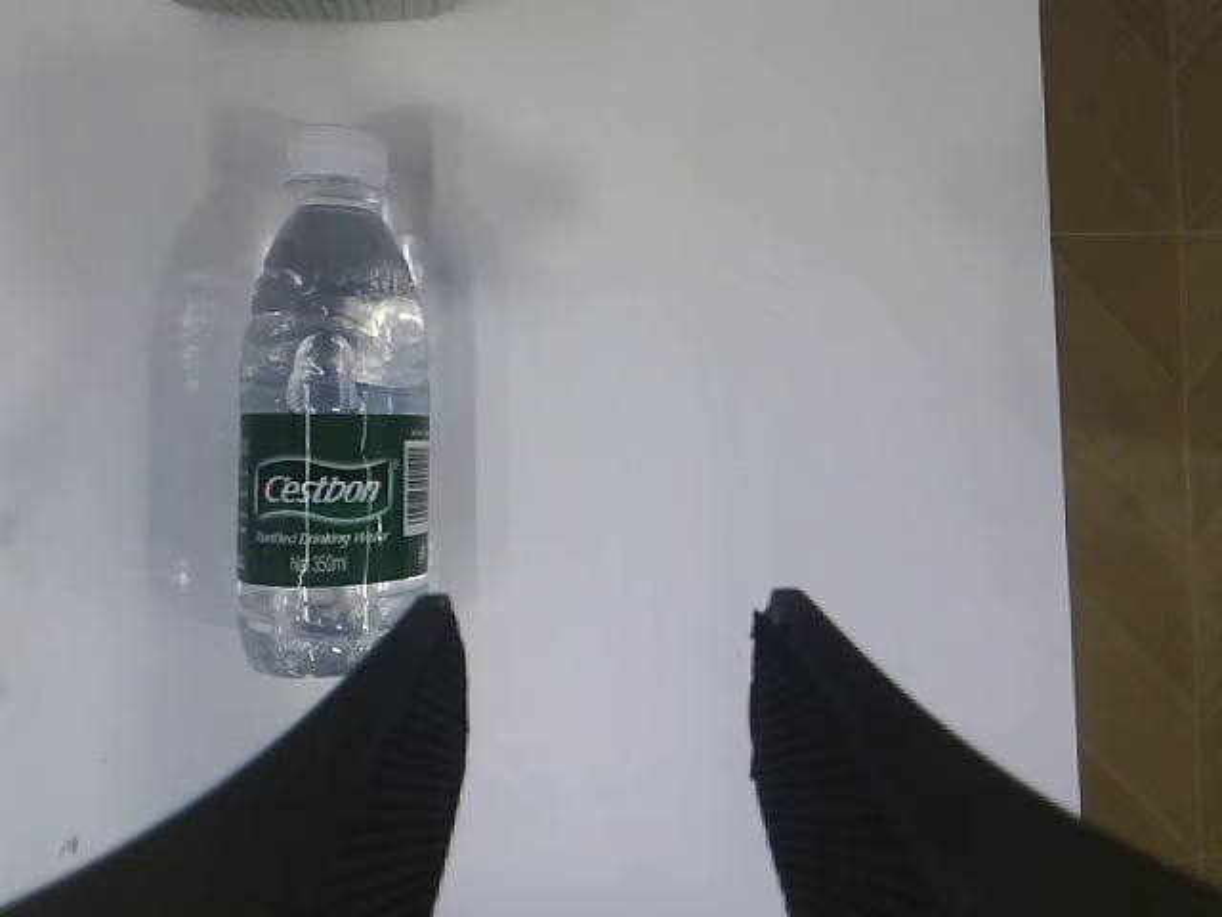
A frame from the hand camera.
Across, is the bottle bigger than 13 cm?
a. Yes
b. No
b
What's the distance to the bottle from the camera position?
a. 29 cm
b. 59 cm
a
